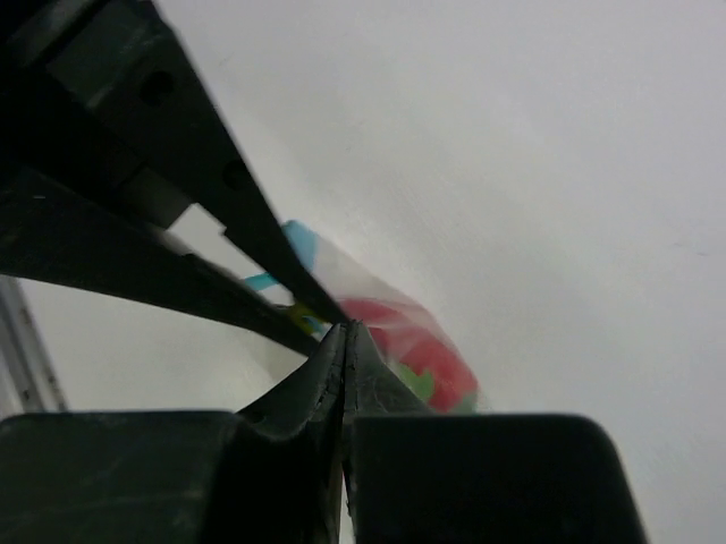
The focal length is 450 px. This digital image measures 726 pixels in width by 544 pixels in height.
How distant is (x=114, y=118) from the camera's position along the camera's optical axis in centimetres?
8.8

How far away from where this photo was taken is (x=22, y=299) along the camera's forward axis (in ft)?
1.372

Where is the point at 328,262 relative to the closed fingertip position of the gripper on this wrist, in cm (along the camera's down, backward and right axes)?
(-3.0, -23.2, -2.6)

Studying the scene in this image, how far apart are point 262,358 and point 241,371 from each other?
2.1cm

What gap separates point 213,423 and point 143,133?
0.271 ft

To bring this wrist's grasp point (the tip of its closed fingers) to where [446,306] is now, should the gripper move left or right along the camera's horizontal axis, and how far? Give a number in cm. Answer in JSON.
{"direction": "right", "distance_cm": 6.9}

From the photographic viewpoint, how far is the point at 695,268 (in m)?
0.335

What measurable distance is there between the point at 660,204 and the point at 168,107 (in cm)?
37.8

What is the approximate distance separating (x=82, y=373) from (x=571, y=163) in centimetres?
45.8

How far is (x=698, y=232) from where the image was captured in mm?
342

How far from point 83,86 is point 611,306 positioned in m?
0.354

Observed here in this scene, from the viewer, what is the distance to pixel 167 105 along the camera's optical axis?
3.77 inches

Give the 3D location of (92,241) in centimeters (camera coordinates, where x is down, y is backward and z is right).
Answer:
(-0.8, -10.2, -6.2)

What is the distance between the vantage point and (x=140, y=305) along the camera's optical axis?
0.398m

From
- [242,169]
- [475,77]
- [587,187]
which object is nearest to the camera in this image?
[242,169]

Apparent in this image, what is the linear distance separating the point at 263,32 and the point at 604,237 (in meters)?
0.387

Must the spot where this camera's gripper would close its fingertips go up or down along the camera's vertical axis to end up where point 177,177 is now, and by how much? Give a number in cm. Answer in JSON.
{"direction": "up", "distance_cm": 4.3}

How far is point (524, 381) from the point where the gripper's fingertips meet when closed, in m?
0.228

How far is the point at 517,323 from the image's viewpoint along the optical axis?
34.4cm

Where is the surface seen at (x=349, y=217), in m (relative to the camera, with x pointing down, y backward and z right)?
(-0.051, -0.390, -0.013)

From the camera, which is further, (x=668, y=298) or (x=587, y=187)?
(x=587, y=187)

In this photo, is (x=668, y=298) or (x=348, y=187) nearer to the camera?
(x=668, y=298)

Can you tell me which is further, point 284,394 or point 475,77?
point 475,77

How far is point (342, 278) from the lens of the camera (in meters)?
0.376

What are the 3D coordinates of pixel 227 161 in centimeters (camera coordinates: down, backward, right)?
(-2.9, -11.5, -3.5)

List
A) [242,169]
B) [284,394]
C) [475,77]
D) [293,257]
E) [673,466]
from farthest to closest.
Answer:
[475,77] → [673,466] → [293,257] → [242,169] → [284,394]

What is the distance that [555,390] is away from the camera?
32.7cm
